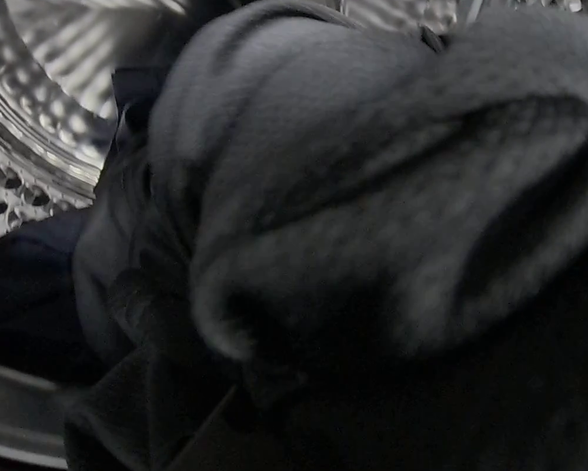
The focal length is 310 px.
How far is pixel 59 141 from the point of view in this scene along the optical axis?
0.225m

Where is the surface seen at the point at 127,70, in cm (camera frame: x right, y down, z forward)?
(-12.8, -11.5, 19.0)

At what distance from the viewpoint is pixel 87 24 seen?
0.525 ft

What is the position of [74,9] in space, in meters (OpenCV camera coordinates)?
(-0.160, -0.145, 0.149)

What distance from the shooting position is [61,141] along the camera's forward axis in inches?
8.89

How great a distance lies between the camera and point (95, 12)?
0.504 feet

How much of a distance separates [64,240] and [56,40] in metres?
0.145

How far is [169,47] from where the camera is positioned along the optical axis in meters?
0.183

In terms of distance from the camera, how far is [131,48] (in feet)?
0.598

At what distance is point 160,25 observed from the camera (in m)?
0.171

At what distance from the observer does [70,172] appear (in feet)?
0.797

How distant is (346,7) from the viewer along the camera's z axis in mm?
177

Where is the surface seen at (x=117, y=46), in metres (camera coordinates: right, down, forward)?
(-0.135, -0.130, 0.179)
